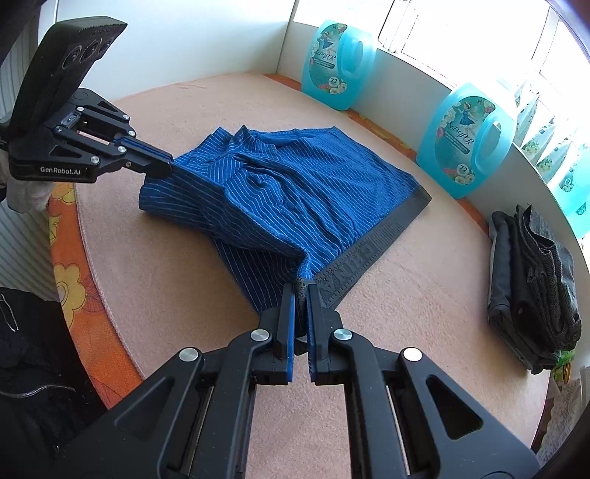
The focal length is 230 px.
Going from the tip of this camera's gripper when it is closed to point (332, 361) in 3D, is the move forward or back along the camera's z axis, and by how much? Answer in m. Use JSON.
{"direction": "back", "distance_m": 0.061}

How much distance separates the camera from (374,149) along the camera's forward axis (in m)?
0.381

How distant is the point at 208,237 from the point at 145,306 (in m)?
0.083

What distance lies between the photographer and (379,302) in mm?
198

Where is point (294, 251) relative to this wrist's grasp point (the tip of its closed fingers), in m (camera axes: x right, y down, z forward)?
(-0.002, -0.025, 0.006)

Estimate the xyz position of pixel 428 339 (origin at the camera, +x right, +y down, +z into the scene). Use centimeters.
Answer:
(13.5, 10.9, 18.5)

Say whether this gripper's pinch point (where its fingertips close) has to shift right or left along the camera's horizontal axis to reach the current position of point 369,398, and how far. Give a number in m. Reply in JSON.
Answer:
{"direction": "right", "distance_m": 0.018}

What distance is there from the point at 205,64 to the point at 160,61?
12.7 centimetres

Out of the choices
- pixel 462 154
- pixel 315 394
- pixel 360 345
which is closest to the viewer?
pixel 360 345

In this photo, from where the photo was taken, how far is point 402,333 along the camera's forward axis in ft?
0.603

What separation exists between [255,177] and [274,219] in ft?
0.187

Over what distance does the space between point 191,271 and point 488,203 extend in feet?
1.829

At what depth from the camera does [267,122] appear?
344mm

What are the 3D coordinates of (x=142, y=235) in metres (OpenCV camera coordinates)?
(-0.140, 0.003, 0.174)

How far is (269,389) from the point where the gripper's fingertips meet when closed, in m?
0.078

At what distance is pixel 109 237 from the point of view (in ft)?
0.529

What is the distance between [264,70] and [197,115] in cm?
39.9

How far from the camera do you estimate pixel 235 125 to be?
317 mm

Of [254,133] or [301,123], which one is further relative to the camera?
[301,123]

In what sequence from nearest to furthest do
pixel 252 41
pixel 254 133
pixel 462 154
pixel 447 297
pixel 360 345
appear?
pixel 360 345
pixel 447 297
pixel 254 133
pixel 462 154
pixel 252 41

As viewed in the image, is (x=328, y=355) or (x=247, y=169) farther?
(x=247, y=169)

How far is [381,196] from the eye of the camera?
0.283 meters

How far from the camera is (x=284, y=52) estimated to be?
53.1cm

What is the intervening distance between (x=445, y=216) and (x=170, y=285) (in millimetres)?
393

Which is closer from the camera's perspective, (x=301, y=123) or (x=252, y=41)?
(x=301, y=123)

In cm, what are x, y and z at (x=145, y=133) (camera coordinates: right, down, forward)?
(-22.7, -15.0, 26.2)

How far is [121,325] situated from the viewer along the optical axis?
0.412 feet
